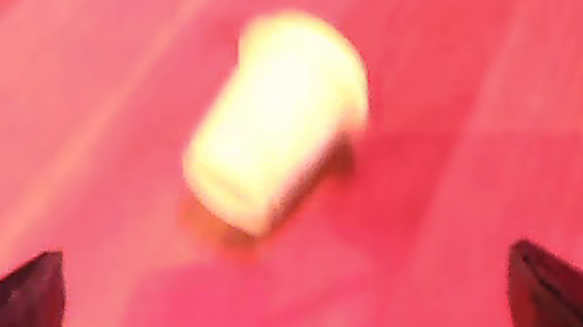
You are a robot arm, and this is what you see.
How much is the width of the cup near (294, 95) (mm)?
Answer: About 30 millimeters.
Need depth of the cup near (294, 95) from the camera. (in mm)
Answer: About 214 millimeters.
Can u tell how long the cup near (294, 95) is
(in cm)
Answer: About 5.3 centimeters.
